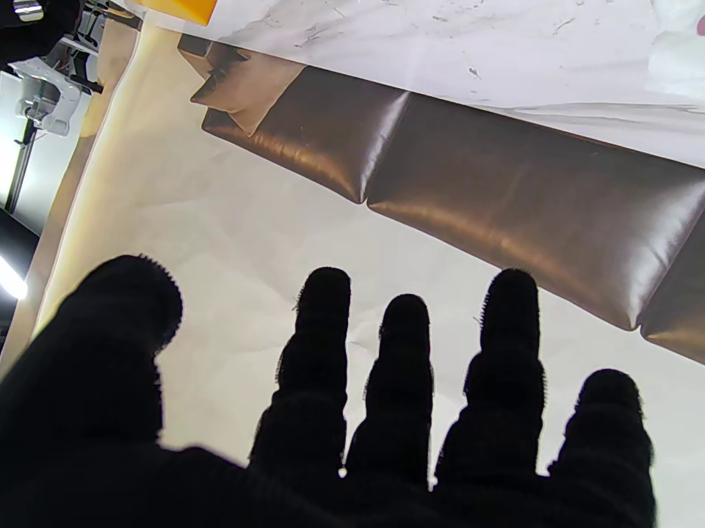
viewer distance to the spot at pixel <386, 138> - 60.0 cm.
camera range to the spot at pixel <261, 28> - 58.2 cm.
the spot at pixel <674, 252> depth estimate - 41.8 cm.
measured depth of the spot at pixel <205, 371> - 70.7 cm.
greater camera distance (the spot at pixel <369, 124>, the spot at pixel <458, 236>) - The spot at pixel <369, 124>.
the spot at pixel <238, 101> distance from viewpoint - 74.9 cm.
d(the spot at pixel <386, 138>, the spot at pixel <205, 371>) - 49.6 cm.
